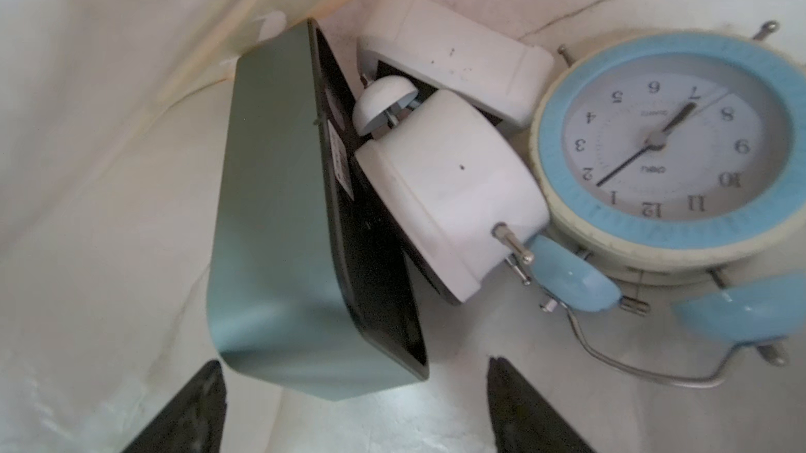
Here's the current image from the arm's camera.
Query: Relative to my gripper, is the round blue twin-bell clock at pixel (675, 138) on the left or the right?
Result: Right, no doubt.
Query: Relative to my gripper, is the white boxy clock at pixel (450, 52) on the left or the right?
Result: Right, no doubt.
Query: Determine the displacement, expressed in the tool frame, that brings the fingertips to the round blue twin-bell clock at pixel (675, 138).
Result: It's 4.5in right, 1.8in up and 2.2in forward.
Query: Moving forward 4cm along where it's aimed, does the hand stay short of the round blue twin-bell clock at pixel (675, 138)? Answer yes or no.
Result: Yes
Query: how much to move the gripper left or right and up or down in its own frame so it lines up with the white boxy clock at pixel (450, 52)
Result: Move 1.7in right and 2.6in up.
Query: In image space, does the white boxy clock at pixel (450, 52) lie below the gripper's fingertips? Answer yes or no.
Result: No.
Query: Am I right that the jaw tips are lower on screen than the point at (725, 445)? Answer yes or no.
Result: No.
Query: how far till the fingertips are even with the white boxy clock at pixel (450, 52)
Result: 3.9in along the approach axis.
